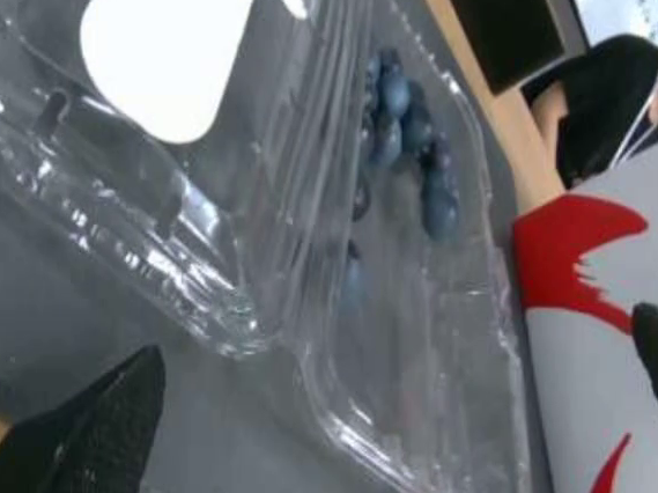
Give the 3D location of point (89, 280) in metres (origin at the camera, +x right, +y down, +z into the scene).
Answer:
(-0.054, 0.006, 0.129)

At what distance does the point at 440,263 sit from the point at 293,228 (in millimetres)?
129

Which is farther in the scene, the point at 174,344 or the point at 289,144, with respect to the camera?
the point at 289,144

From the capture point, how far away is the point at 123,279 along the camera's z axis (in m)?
0.14

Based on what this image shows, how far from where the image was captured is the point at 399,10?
1.255 ft

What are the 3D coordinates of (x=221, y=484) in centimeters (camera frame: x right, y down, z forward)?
(-2.7, 4.5, 13.9)

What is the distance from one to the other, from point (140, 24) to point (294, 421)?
0.10 metres

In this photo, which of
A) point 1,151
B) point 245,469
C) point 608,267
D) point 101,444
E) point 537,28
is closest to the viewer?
point 101,444

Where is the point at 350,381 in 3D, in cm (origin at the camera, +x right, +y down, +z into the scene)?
(0.8, 3.7, 20.0)

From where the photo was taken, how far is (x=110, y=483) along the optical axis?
0.308ft

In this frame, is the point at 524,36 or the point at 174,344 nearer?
the point at 174,344

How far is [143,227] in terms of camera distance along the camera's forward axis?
146mm

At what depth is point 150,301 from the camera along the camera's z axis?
14.0cm

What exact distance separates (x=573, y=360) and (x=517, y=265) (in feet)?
0.27

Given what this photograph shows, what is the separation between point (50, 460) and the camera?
8.1 centimetres

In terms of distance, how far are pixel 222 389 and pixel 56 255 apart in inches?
1.91

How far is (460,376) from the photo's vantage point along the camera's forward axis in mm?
275

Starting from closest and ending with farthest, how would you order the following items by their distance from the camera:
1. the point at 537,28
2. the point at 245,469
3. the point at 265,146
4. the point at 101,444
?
the point at 101,444 → the point at 245,469 → the point at 265,146 → the point at 537,28

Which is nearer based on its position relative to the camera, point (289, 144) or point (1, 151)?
point (1, 151)

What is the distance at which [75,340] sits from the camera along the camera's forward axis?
12.1cm

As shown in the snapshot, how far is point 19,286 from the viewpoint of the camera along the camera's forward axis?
0.12 metres

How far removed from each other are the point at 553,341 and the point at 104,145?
325mm

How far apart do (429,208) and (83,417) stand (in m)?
0.24
